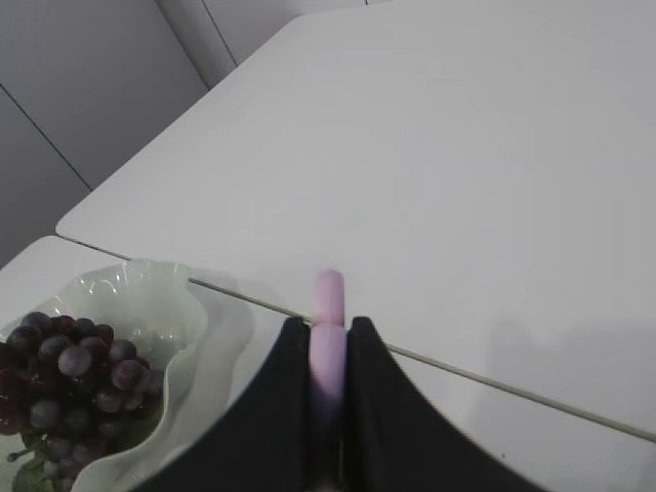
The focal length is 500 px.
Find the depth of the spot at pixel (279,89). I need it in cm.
75.7
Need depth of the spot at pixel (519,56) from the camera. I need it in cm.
57.0
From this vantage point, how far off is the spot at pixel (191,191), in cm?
62.3
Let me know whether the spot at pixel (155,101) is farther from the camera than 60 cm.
Yep
